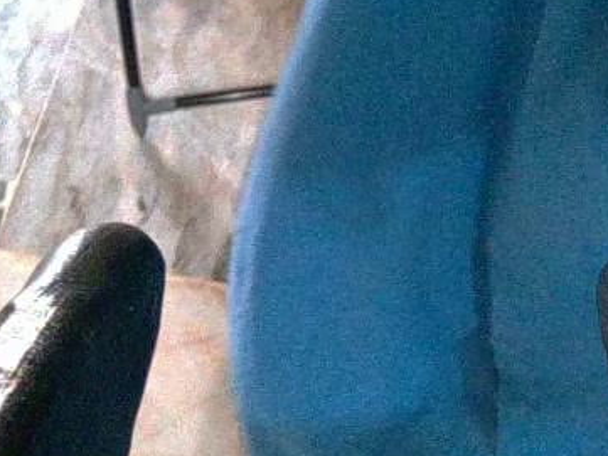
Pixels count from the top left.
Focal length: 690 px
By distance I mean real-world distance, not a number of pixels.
A straight line from the spot at (x=118, y=307) to the spot at (x=53, y=448) would be 2 centimeters long.
The spot at (x=32, y=71) has a depth from the camera of 90 centimeters.
The spot at (x=118, y=307) appears at a camera distance of 8 centimeters.
The spot at (x=164, y=29) lies at roughly 97 centimeters from the camera.
In camera coordinates, the spot at (x=17, y=187) has a depth of 81 centimeters.
The estimated depth of the spot at (x=53, y=448) from the camera is 6 centimeters.
The depth offset of the spot at (x=159, y=268) relative to the spot at (x=103, y=440) is 2 centimeters.
